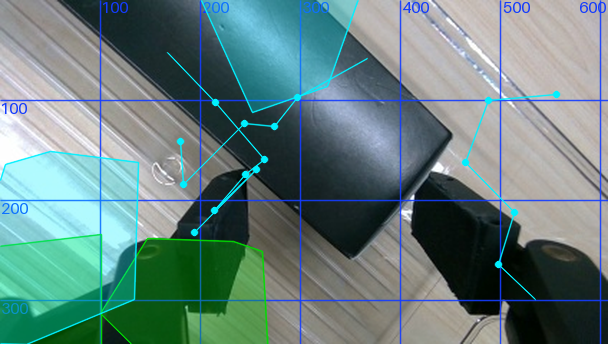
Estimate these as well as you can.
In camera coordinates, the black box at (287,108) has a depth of 9.4 centimetres.
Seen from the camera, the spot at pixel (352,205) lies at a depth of 9.5 centimetres.
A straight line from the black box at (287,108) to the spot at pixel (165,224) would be 7.9 centimetres long.
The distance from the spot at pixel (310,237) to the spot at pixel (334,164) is 5.9 centimetres.
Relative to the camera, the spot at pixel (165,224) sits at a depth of 13.4 centimetres.
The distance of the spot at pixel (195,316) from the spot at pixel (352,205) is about 8.9 centimetres.
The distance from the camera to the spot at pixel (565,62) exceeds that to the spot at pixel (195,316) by 3.8 centimetres.
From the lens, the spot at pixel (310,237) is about 14.3 centimetres away.
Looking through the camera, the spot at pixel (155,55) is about 9.3 centimetres away.
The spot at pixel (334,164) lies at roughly 9.4 centimetres from the camera.
